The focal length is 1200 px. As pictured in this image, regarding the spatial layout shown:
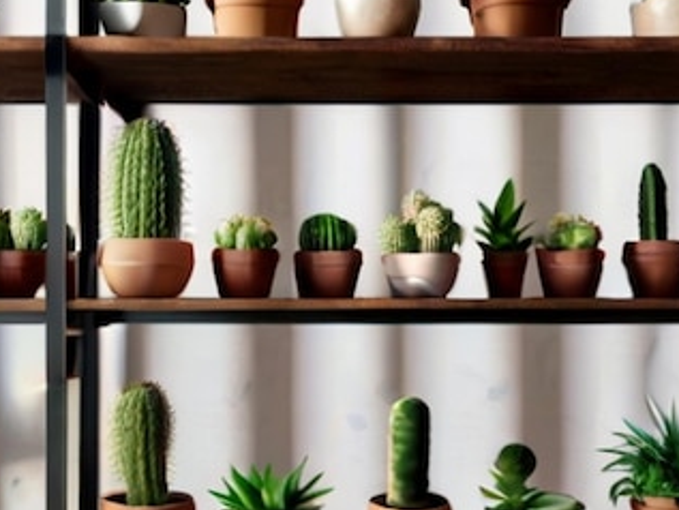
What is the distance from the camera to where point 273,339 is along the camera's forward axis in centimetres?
196

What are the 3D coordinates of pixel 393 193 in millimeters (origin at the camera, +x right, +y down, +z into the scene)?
(87, -99, 1941)

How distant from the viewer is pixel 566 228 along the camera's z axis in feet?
5.33

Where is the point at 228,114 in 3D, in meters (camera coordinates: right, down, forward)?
(-0.18, -0.23, 1.93)

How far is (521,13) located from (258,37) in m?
0.35

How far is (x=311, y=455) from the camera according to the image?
196 cm

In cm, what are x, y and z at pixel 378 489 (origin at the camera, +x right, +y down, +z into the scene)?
(6, 38, 195)

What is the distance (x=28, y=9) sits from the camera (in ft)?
6.37

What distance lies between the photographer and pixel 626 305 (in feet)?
5.08

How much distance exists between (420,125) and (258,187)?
282mm

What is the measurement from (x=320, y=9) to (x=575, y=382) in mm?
733

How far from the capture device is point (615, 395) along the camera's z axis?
1954mm

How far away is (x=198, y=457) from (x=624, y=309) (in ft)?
2.51

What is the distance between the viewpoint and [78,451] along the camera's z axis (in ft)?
5.97

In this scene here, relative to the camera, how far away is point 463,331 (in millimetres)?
1949

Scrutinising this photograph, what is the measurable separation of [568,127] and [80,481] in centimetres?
94

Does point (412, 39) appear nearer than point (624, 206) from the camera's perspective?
Yes

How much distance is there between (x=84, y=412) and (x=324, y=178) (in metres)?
0.53

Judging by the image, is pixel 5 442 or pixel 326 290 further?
pixel 5 442

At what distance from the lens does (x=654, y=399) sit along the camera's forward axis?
1.95 meters
